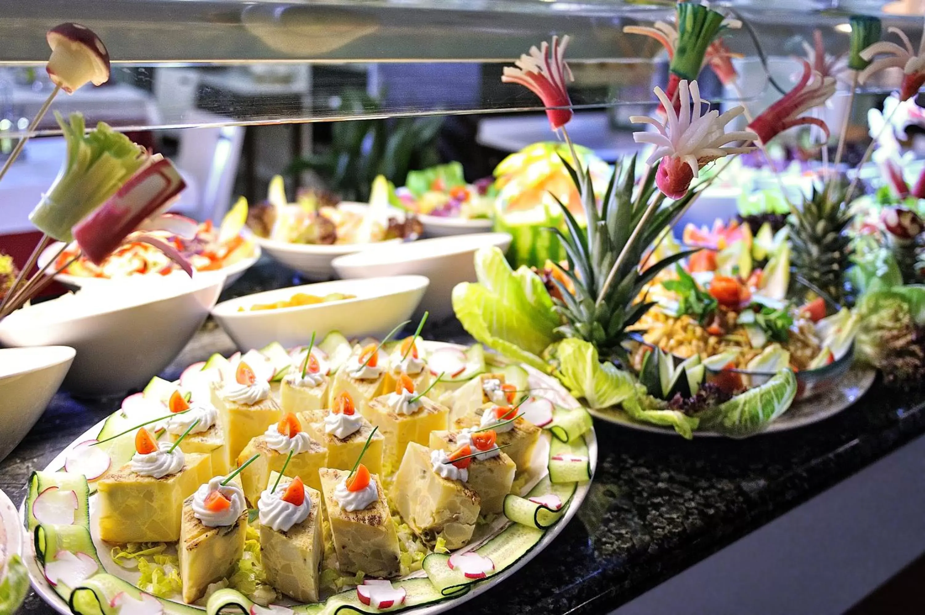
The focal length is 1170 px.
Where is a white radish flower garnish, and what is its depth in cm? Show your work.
Position in the image: (688, 139)
Edges: (655, 176), (740, 105)
Size in the image = sqrt((740 - 655)**2 + (176 - 105)**2) = 111 px
Actual size ~ 8.4 cm
Distance from the camera = focal length * actual size / size in the image = 1170 * 8.4 / 111 = 88.5 cm
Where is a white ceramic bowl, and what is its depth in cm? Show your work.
Position in the image: (84, 280)
Edges: (40, 267), (258, 258)
Size in the image = sqrt((258 - 40)**2 + (267 - 258)**2) = 218 px
Actual size ~ 22.9 cm
Distance from the camera = focal length * actual size / size in the image = 1170 * 22.9 / 218 = 122.9 cm
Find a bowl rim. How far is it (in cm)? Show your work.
Position in the image: (252, 298)
Edges: (212, 311), (428, 279)
Size in the image = sqrt((428 - 212)**2 + (311 - 279)**2) = 218 px
Actual size ~ 21.3 cm
Distance from the camera = focal length * actual size / size in the image = 1170 * 21.3 / 218 = 114.3 cm
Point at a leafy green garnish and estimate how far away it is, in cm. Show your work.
Position in the image: (691, 296)
Edges: (675, 265), (709, 316)
Size in the image = sqrt((709 - 675)**2 + (316 - 265)**2) = 61 px
Actual size ~ 6.6 cm
Distance from the camera = focal length * actual size / size in the image = 1170 * 6.6 / 61 = 126.6 cm
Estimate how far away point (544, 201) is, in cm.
143.5
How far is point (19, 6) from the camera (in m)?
0.865
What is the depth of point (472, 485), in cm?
94.7
